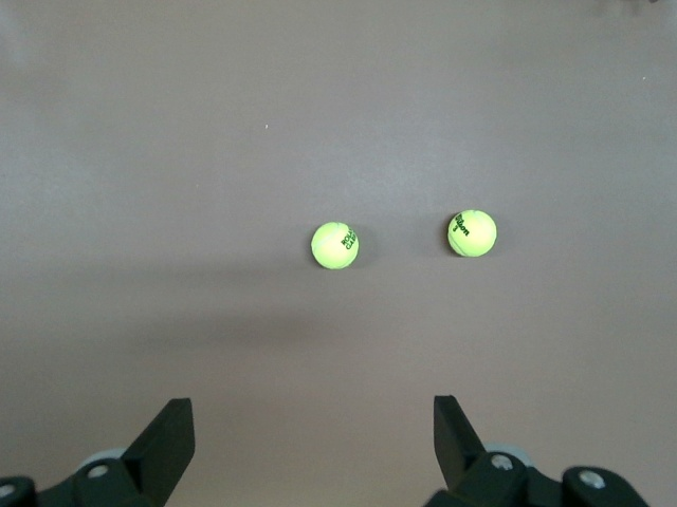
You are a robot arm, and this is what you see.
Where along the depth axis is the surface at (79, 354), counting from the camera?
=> 0.630 m.
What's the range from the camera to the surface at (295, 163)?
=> 0.610 m.
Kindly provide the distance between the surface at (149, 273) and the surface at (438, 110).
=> 0.499 m.
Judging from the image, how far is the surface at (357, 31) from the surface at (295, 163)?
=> 0.211 m.
